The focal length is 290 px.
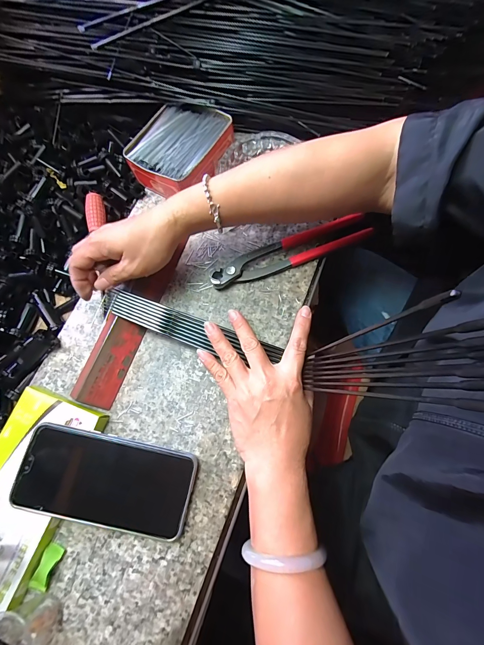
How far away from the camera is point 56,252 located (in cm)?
39.1

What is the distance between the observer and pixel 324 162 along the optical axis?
24.6 cm

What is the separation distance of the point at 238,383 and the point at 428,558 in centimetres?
18.7

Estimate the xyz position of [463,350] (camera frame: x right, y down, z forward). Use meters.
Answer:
(0.176, 0.023, 0.233)

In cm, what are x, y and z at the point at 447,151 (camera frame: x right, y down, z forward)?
(14.8, -12.3, 21.2)

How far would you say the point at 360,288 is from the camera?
507 millimetres

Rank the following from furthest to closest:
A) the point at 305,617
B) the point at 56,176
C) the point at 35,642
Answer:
the point at 56,176
the point at 35,642
the point at 305,617

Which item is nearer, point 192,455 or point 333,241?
point 192,455

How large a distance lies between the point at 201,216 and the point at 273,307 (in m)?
0.127

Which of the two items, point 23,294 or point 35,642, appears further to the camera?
point 23,294

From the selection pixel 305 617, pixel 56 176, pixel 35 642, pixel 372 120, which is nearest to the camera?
pixel 305 617

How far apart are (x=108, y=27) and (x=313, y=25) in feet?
0.830

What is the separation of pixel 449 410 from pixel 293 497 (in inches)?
5.65

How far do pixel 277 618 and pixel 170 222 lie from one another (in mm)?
332

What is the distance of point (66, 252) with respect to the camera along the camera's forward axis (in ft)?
1.301

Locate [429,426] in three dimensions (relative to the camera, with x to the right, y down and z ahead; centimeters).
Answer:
(15.3, 8.5, 24.0)

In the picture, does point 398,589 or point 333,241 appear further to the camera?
point 333,241

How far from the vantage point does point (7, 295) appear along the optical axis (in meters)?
0.363

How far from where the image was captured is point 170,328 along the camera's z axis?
320 millimetres

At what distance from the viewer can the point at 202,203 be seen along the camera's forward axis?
0.272 m

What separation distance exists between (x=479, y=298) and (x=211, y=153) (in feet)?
1.074

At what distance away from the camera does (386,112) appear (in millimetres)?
357

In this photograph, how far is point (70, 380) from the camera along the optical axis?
33.2 cm
